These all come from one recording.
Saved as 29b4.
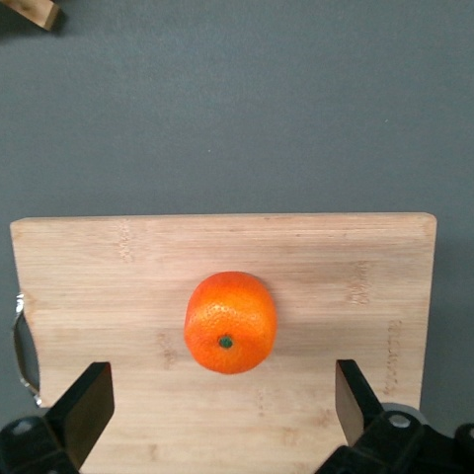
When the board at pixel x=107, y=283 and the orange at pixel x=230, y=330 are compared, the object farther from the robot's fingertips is the board.
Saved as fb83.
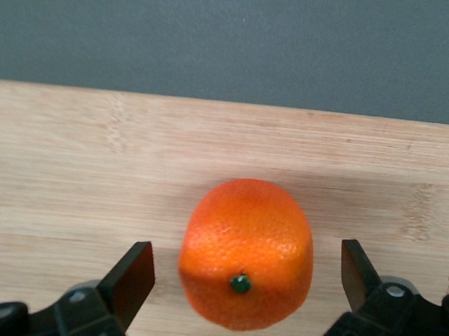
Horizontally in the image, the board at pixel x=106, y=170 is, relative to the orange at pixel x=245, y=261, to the left.
